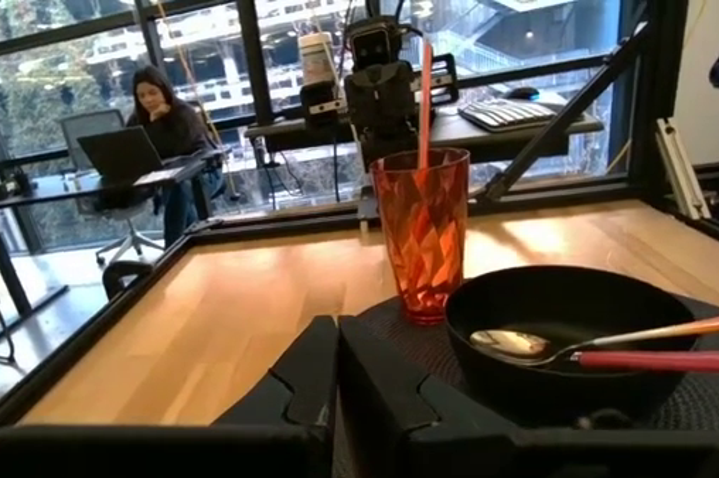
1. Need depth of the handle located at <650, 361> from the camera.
The depth is 24.8 cm.
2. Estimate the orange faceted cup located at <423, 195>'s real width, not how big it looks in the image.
roughly 7.1 cm
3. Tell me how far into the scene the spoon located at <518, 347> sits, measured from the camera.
Maybe 34.6 cm.
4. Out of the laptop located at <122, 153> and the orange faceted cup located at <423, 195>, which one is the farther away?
Probably the laptop.
